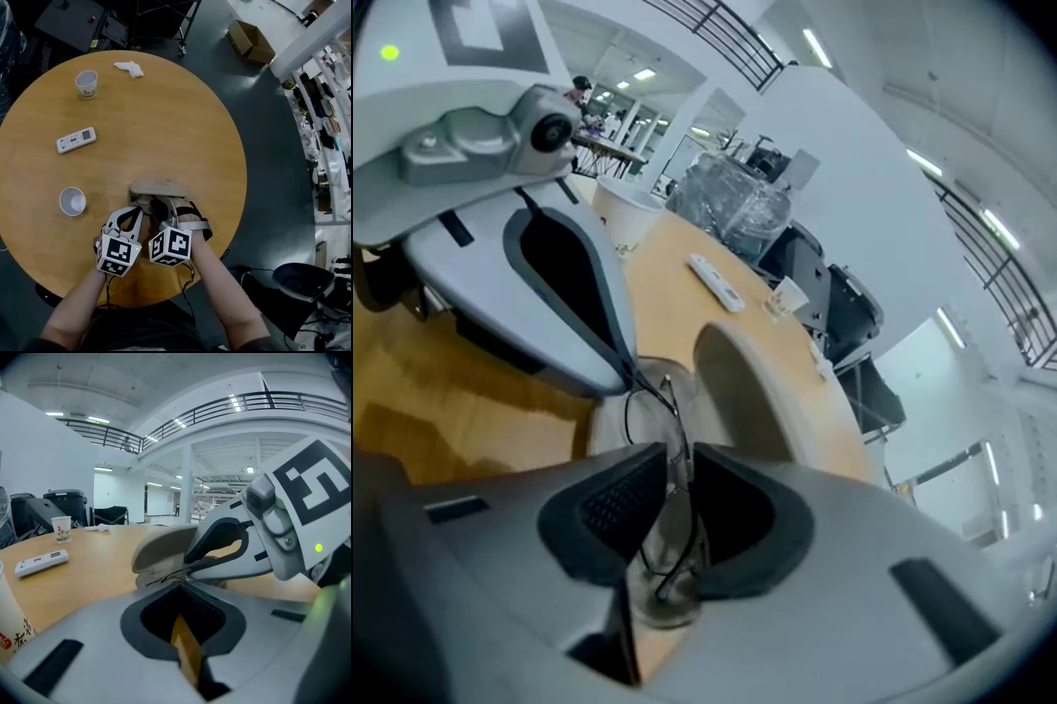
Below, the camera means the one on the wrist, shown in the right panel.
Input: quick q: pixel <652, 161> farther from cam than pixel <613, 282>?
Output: yes
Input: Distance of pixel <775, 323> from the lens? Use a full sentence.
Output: Pixel <775, 323> sits 47.2 cm from the camera.
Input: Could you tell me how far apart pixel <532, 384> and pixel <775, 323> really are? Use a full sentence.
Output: A straight line from pixel <532, 384> to pixel <775, 323> would be 46.6 cm long.
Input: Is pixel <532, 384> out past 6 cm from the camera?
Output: yes
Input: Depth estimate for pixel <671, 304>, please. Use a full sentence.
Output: Pixel <671, 304> lies at roughly 25.4 cm from the camera.
